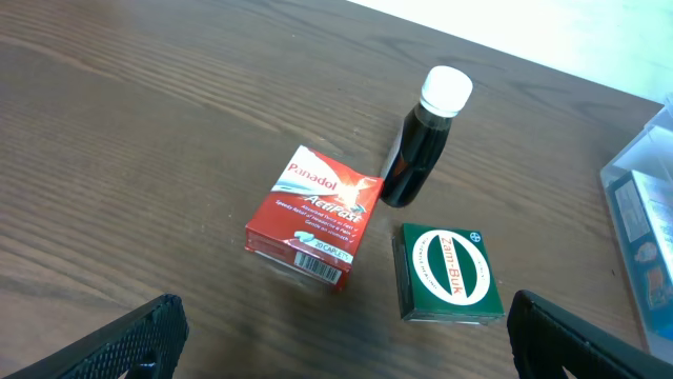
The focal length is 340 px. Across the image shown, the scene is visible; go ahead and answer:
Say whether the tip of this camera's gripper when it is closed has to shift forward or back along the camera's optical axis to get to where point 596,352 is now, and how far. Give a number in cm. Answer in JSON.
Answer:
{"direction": "back", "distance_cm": 3.1}

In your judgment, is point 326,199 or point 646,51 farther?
point 646,51

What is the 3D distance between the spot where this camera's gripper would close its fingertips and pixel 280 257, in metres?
0.14

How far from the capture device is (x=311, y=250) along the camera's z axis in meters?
0.21

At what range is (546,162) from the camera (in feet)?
1.24

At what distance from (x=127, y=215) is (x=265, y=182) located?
99 mm

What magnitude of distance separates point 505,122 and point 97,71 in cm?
44.0

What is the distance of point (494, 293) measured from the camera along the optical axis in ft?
0.74

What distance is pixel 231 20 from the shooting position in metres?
0.43

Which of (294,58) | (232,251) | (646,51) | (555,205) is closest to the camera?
(232,251)

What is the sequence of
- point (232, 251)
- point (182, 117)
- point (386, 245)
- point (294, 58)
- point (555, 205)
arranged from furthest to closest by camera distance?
point (294, 58), point (555, 205), point (182, 117), point (386, 245), point (232, 251)

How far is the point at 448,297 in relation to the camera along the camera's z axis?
0.22m

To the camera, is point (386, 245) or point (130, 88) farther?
point (130, 88)

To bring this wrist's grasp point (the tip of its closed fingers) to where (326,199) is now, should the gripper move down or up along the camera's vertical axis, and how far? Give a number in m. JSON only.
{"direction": "up", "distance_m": 0.027}

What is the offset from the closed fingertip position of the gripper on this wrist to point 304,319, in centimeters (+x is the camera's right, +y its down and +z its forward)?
(-2.1, 4.8, 11.9)

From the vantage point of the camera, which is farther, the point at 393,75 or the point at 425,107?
the point at 393,75

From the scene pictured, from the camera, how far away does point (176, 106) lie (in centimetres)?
31.0

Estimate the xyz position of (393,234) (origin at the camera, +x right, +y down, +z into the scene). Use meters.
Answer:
(0.044, 0.035, 0.271)

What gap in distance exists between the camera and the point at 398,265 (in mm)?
247

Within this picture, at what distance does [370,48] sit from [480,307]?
359mm

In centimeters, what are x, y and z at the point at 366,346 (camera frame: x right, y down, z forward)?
(1.7, 9.8, 21.2)

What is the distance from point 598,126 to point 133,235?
54.8 cm

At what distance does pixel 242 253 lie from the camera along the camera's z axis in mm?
234

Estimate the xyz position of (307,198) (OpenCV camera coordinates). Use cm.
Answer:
(-2.2, 0.6, 23.7)

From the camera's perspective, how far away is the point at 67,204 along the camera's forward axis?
0.23m

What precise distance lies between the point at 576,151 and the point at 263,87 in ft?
1.22

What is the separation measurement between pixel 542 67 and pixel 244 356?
0.58 metres
